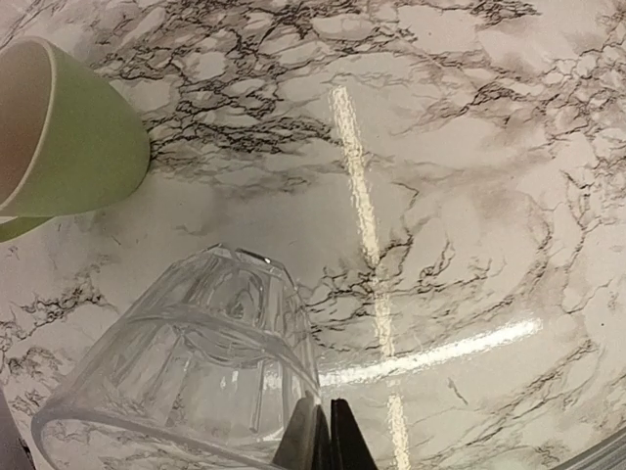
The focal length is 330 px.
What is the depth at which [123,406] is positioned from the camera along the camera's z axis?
19.4 cm

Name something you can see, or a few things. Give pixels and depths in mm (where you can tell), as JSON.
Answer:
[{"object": "pale green mug", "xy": [68, 137], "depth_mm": 101}, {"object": "clear glass", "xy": [187, 363]}]

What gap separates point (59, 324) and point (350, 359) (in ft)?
0.722

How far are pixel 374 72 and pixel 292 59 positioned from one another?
0.167 feet

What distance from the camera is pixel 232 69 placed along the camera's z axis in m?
0.185

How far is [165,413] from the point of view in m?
0.190

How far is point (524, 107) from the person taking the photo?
0.182 metres

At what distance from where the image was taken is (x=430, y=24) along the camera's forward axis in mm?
181

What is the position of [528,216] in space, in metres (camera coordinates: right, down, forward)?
(0.136, -0.016, 0.185)

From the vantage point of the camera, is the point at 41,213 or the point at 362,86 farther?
the point at 362,86

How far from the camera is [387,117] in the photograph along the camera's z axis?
0.605 ft

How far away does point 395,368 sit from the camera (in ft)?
0.624

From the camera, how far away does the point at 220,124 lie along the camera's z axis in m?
0.187

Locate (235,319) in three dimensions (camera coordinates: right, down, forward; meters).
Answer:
(-0.049, 0.046, 0.186)

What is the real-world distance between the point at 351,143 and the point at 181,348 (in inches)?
6.39

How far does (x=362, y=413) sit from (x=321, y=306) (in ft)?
0.254

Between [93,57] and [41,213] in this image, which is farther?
[93,57]

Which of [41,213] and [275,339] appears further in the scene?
[275,339]
